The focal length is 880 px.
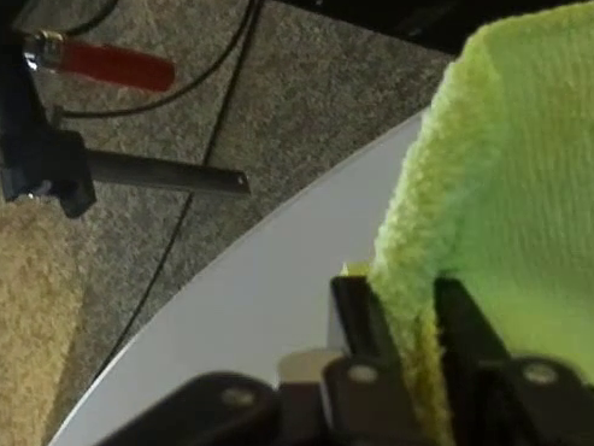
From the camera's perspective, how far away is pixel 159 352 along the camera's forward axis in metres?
0.365

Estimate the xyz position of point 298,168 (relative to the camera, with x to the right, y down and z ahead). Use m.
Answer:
(0.000, -0.087, 1.399)

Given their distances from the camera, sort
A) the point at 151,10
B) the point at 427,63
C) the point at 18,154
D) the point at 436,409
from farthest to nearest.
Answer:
the point at 151,10 → the point at 427,63 → the point at 18,154 → the point at 436,409

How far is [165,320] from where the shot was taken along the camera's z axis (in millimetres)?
363

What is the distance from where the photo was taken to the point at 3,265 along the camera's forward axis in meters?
2.147

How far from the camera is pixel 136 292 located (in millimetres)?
1728

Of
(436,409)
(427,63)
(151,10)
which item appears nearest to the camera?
(436,409)

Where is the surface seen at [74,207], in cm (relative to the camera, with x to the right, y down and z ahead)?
(-11.5, -0.8, 44.8)

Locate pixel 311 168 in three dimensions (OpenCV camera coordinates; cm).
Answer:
(2.1, -8.5, 137.7)

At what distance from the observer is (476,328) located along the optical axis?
0.147 metres

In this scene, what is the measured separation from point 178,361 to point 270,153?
1.104m

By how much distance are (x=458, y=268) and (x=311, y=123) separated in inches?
47.86

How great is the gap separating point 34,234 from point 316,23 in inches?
38.47

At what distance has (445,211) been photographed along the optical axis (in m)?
0.167

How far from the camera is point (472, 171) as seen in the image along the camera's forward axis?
6.56 inches

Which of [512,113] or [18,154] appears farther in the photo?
[18,154]

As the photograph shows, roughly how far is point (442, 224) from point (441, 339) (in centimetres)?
2.3

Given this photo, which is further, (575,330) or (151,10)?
(151,10)

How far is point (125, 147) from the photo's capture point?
1.742 m

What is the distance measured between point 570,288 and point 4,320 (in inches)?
83.57

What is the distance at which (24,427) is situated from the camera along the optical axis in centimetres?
205.9

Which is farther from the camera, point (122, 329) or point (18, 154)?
point (122, 329)

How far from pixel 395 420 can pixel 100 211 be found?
1.762 meters
